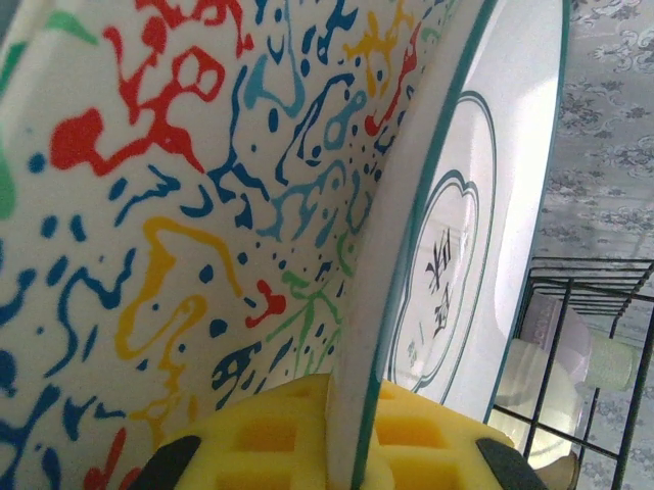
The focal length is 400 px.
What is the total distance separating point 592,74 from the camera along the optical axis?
0.921ft

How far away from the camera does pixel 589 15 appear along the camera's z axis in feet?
0.804

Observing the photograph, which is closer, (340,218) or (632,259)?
(340,218)

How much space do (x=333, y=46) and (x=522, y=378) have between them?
0.315 metres

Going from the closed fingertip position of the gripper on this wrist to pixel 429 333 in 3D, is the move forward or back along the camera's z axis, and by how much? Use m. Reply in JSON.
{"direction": "forward", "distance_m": 0.054}

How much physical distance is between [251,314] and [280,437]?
0.028 meters

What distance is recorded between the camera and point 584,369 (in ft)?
1.343

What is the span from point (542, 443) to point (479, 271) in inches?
8.70

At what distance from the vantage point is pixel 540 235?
528mm

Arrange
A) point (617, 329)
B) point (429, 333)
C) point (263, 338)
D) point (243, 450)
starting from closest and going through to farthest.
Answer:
point (243, 450) → point (263, 338) → point (429, 333) → point (617, 329)

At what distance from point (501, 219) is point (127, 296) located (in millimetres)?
168

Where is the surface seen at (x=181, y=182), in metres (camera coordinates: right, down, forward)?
(-0.025, -0.011, 0.067)

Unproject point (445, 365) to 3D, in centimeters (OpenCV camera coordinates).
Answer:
(5.0, 5.3, 17.5)

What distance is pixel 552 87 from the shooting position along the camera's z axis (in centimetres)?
16.0

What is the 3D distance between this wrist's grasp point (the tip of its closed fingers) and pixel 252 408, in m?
0.026

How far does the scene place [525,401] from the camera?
0.315 m

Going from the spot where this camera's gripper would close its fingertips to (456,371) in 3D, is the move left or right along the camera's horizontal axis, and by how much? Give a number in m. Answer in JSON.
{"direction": "right", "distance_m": 0.058}

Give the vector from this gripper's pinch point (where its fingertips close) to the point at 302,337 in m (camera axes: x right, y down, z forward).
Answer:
(-0.009, -0.011, 0.014)

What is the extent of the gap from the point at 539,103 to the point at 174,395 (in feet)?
0.552

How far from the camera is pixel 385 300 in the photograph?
0.181 ft

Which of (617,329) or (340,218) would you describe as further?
(617,329)

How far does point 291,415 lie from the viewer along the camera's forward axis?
7.1 cm

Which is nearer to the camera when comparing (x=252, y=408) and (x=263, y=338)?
(x=252, y=408)

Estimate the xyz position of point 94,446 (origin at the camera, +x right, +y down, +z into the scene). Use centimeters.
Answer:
(-3.9, 3.3, 6.4)

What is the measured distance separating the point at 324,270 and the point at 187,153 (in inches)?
2.04

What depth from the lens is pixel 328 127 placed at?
9.7 centimetres

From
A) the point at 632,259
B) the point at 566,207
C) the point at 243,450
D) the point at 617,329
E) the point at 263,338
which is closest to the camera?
the point at 243,450
